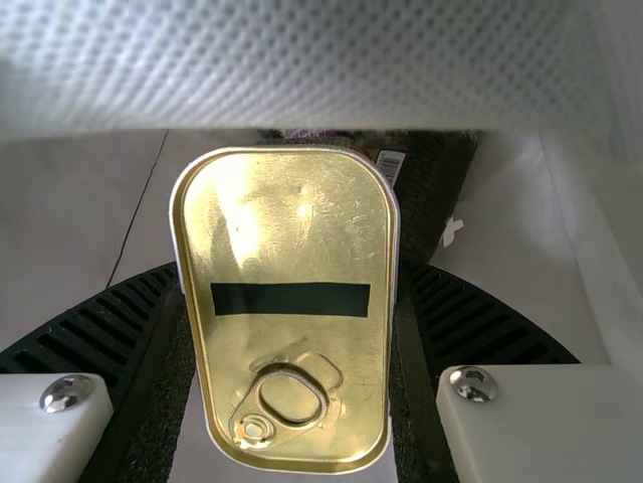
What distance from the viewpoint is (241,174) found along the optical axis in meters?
0.092

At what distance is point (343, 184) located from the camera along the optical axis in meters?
0.092

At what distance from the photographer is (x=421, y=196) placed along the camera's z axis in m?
0.207

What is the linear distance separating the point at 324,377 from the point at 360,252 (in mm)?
36

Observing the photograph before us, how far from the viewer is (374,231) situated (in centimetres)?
9.4

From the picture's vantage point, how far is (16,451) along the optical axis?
0.182ft

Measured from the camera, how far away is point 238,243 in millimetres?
97

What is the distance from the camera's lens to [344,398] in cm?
10.7

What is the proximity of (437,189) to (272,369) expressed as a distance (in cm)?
14.4

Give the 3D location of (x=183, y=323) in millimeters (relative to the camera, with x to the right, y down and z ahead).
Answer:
(-34, 20, 97)

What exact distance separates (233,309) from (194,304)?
0.010m

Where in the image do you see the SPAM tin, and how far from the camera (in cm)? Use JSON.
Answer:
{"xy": [291, 211], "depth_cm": 9.4}

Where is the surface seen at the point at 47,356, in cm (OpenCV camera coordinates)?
(-5.3, 2.2, 7.5)

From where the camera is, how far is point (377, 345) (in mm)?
102

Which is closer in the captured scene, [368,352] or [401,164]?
[368,352]

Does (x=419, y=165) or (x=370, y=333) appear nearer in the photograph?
(x=370, y=333)

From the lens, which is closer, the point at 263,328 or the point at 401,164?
the point at 263,328

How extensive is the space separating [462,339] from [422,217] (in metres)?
0.133
